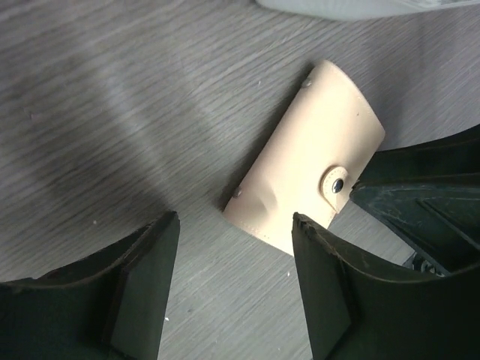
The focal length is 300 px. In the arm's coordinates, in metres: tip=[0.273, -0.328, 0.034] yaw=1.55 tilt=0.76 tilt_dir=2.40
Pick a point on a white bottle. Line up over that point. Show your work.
White bottle: pixel (331, 10)
Going straight down, the gripper lands at: (214, 203)
Offset right in the picture ≈ 0.057 m
Offset up in the picture ≈ 0.099 m
Picture right, in the arm's axes = (cos(yaw), sin(yaw)) = (cos(1.55), sin(1.55)) = (0.021, 1.000)
Picture up, in the arm's axes = (-sin(yaw), cos(yaw)) = (-1.000, 0.021)
Move = offset right * picture right + offset up * picture up = 0.057 * (0.021, 1.000) + 0.099 * (-1.000, 0.021) = (-0.098, 0.059) m
Goal = tip + move = (0.273, -0.328) + (-0.098, 0.059) = (0.175, -0.269) m
Distance to move = sqrt((-0.098)^2 + 0.059^2) = 0.114 m
Lined up already (within 0.02 m)? 0.114 >= 0.02, so no
